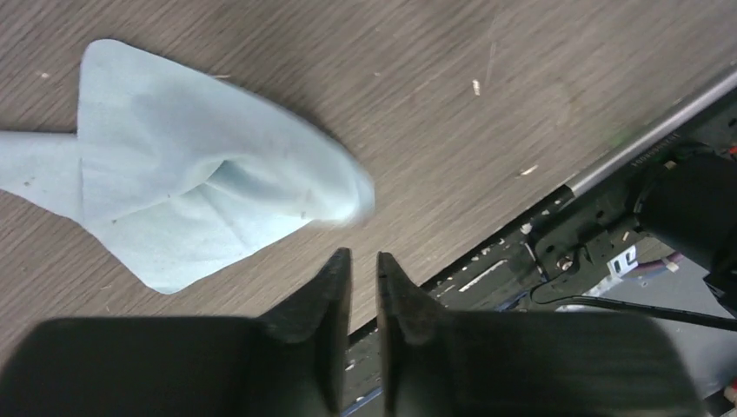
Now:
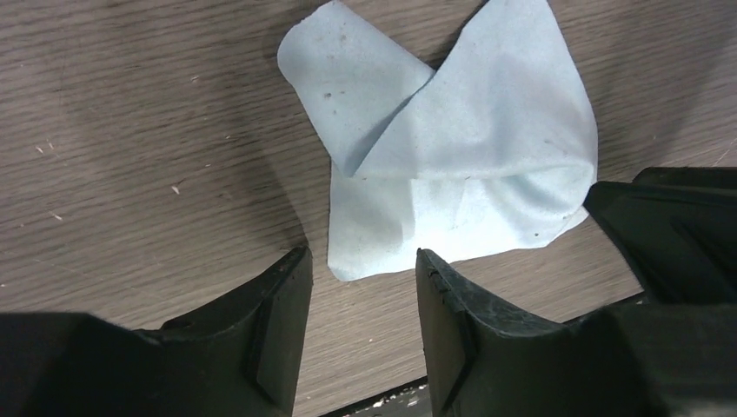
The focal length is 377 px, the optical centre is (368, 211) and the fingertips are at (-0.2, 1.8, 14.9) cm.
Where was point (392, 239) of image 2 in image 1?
[182, 252]
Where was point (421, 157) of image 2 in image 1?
[126, 195]
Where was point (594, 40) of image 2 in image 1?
[214, 41]
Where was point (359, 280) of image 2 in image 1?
[185, 289]
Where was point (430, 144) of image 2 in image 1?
[125, 182]
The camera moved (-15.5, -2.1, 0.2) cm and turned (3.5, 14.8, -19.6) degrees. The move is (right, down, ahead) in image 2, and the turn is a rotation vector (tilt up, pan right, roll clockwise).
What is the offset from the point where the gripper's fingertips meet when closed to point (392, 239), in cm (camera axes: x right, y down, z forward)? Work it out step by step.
Same point in image 1: (182, 252)
Lens distortion: small
With the camera's turn undone = (182, 252) rotated by (-3.5, -14.8, 19.6) degrees = (32, 189)
Disparity in x = 32 - 392 = -360 px
Pixels from centre = 32 - 368 = -336 px
Depth = (focal length * move right - pixels from centre * move ahead) / disparity = (377 * (-15.5) - (-336) * 0.2) / (-360) = (-5843.5 - (-67.2)) / (-360) = -5776.3 / (-360) = 16.0 cm
Right of the camera = (x - centre x) * depth / focal length = (392 - 368) * 16.0 / 377 = 1.0 cm
Down from the camera = (y - centre y) * depth / focal length = (239 - 211) * 16.0 / 377 = 1.2 cm
From the fingertips = (right, down, depth) - fingertips = (1.0, 1.2, 16.0) - (-0.2, 1.8, 14.9) = (1.2, -0.6, 1.1) cm
Is that point where the fingertips would close? maybe
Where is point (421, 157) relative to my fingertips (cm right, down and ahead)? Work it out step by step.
Same point in image 1: (126, 195)
Lens distortion: small
With the camera's turn undone = (126, 195) rotated by (-3.5, -14.8, 19.6) degrees = (-16, 99)
Disparity in x = -16 - 421 = -437 px
Pixels from centre = -16 - 368 = -384 px
Depth = (focal length * move right - pixels from centre * move ahead) / disparity = (377 * (-15.5) - (-384) * 0.2) / (-437) = (-5843.5 - (-76.8)) / (-437) = -5766.7 / (-437) = 13.2 cm
Right of the camera = (x - centre x) * depth / focal length = (421 - 368) * 13.2 / 377 = 1.9 cm
Down from the camera = (y - centre y) * depth / focal length = (157 - 211) * 13.2 / 377 = -1.9 cm
From the fingertips = (right, down, depth) - fingertips = (1.9, -1.9, 13.2) - (-0.2, 1.8, 14.9) = (2.1, -3.7, -1.7) cm
Is that point where the fingertips would close? no
